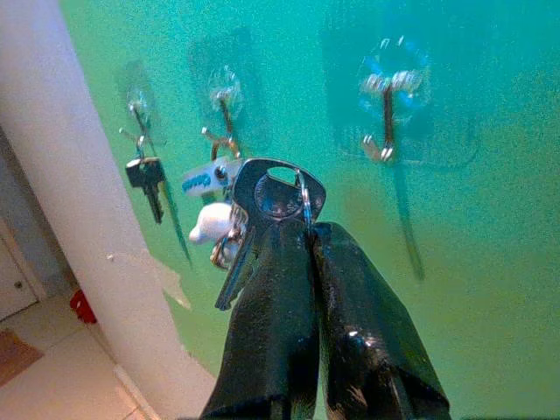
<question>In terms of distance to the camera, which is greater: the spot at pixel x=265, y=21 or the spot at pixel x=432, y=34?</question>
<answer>the spot at pixel x=265, y=21</answer>
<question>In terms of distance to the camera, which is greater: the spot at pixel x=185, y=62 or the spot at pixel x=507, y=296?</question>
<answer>the spot at pixel x=185, y=62</answer>
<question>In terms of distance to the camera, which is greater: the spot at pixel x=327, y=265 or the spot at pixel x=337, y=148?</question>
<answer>the spot at pixel x=337, y=148</answer>
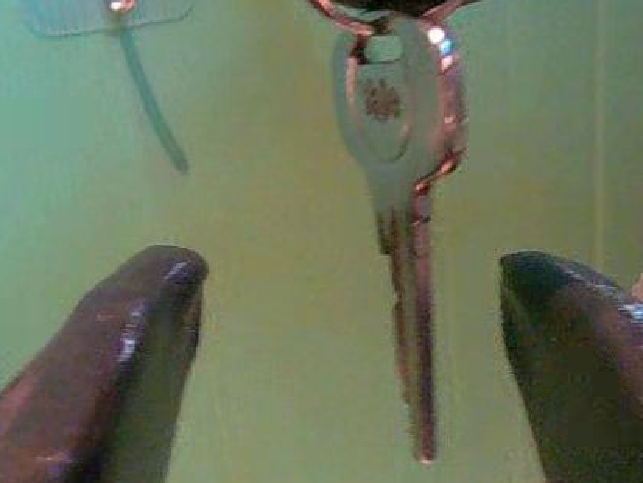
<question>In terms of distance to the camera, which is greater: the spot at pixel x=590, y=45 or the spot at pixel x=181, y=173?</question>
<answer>the spot at pixel x=590, y=45</answer>
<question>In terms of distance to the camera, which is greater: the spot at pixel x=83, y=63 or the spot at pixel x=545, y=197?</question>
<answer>the spot at pixel x=545, y=197</answer>
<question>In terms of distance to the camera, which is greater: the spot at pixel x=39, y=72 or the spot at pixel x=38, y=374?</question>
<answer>the spot at pixel x=39, y=72</answer>
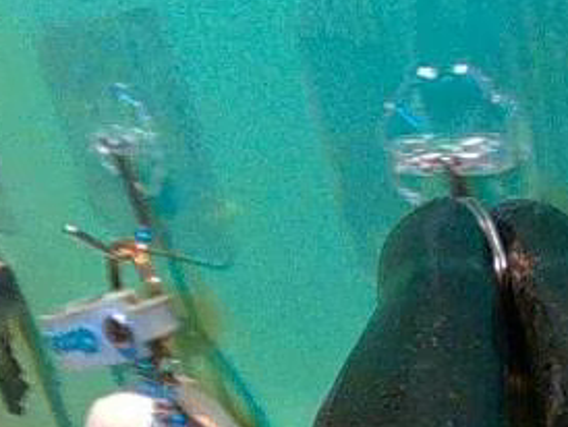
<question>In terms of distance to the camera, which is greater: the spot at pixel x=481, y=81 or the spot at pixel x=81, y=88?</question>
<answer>the spot at pixel x=81, y=88</answer>
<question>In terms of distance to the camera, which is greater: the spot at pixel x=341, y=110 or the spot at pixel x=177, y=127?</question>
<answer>the spot at pixel x=177, y=127</answer>
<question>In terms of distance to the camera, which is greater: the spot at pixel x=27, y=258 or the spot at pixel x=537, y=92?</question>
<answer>the spot at pixel x=27, y=258</answer>
